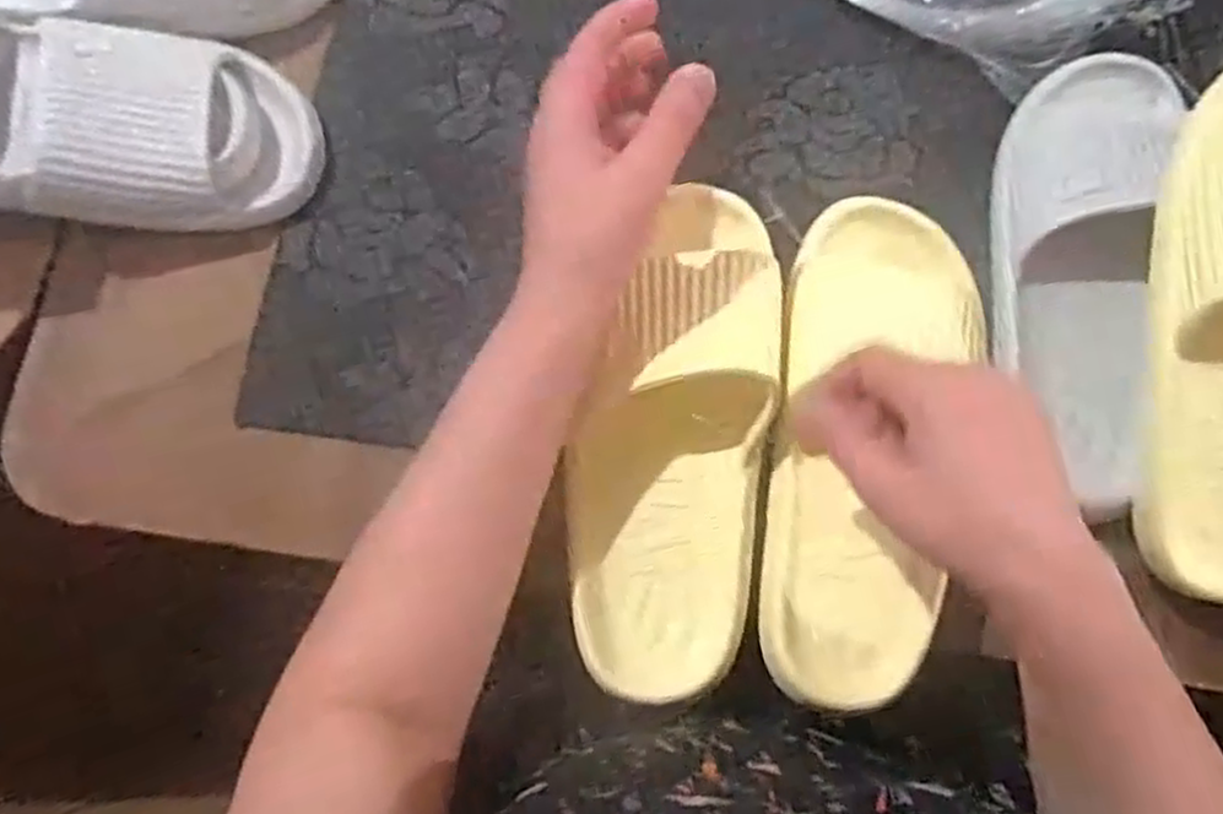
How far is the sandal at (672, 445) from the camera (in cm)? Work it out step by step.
Opposite edges: (705, 187), (633, 703)
Actual size ≈ 25.5 cm
Apparent size = sqrt((705 - 633)^2 + (703 - 187)^2) = 521 px
Focal length ≈ 950 px
Distance from the camera = focal length * actual size / apparent size = 950 * 25.5 / 521 = 46.5 cm
